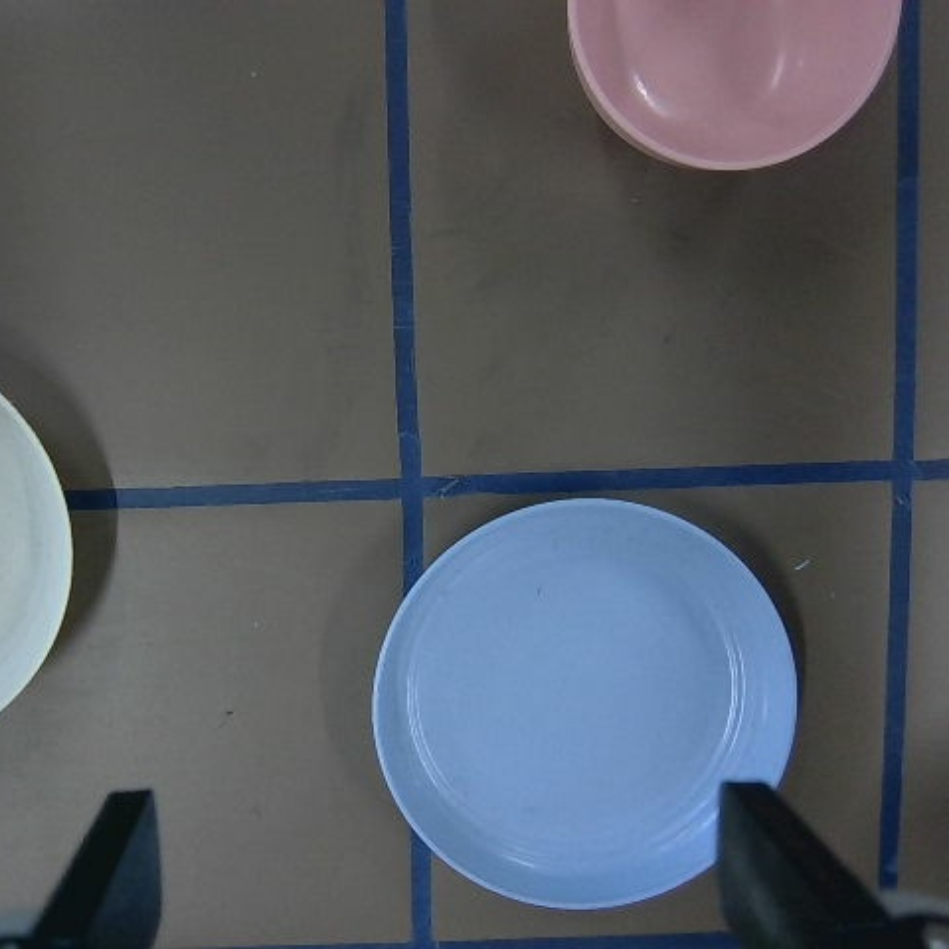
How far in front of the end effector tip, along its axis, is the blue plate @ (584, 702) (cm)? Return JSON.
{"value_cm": 28.8}
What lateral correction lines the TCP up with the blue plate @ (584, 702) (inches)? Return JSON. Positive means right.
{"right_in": 3.8}
